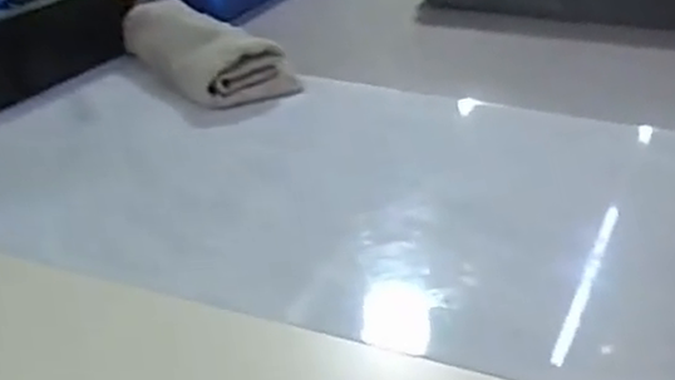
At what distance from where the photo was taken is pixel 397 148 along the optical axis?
79.7 centimetres

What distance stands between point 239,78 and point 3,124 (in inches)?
9.39

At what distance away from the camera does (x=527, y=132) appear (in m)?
0.787

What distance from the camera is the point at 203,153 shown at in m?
0.793

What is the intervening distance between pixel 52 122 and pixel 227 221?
0.877ft

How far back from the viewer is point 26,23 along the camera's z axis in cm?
90.1

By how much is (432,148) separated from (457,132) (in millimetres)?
33

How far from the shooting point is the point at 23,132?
2.851 ft

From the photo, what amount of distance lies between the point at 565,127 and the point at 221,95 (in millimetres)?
339

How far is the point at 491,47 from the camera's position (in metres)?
1.038

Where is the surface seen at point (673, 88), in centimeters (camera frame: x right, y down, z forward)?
(38.4, -11.7, 93.1)

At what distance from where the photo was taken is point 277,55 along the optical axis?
891 mm

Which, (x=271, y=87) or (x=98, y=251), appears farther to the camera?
(x=271, y=87)

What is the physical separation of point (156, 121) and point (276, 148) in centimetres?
13.2

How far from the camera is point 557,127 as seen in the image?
2.562 feet

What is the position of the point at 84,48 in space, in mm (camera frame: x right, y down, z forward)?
(-269, -151, 960)

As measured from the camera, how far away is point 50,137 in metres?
0.851

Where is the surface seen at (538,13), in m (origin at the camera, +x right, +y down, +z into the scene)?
(0.267, -0.232, 1.102)

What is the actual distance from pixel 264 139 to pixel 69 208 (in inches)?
7.29
